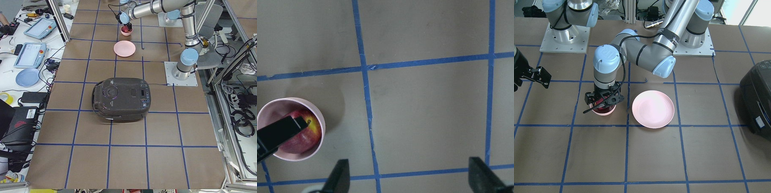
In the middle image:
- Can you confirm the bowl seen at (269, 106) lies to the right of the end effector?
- No.
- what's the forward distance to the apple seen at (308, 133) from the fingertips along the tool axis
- Approx. 16.8 centimeters.
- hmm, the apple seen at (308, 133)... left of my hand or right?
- From what I can see, left.
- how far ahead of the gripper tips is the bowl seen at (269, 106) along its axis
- Around 18.4 centimeters forward.
